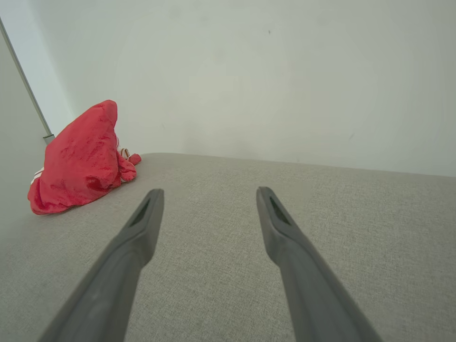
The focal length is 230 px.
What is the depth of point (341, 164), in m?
0.572
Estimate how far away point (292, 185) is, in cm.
35.7
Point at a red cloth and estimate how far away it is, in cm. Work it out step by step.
Location: (85, 170)
Endpoints: (30, 186), (117, 140)
Apparent size = sqrt((117 - 30)**2 + (186 - 140)**2) = 98 px
Physical size ~ 18.6 cm
Distance from the camera = focal length * physical size / apparent size = 230 * 18.6 / 98 = 43.7 cm
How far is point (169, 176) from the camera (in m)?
0.461
